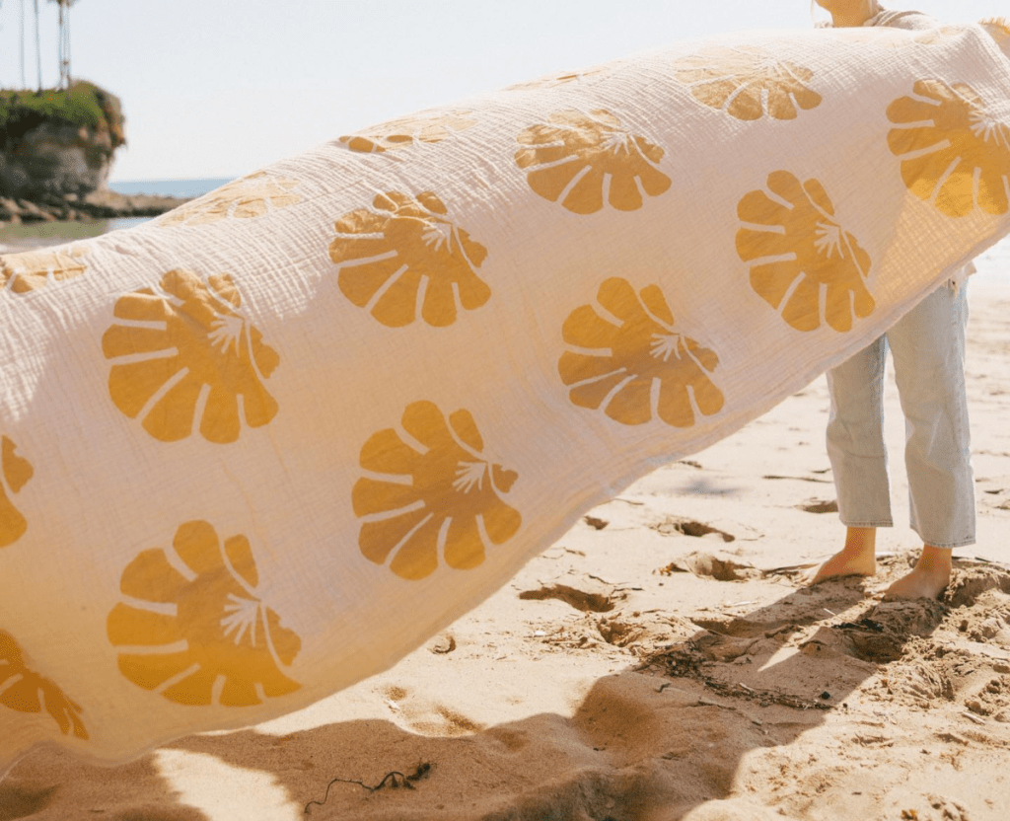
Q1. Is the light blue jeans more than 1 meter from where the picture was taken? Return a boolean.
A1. True

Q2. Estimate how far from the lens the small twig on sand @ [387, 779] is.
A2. 2.44 meters.

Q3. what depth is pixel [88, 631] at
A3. 2.11 meters.

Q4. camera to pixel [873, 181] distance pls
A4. 2.55 meters.

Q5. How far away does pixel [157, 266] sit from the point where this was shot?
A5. 2.23 meters.

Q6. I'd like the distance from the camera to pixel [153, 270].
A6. 2.23 meters.

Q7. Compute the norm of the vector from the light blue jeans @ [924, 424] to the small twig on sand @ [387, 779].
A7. 1.39 meters.

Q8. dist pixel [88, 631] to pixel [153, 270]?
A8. 0.57 meters.

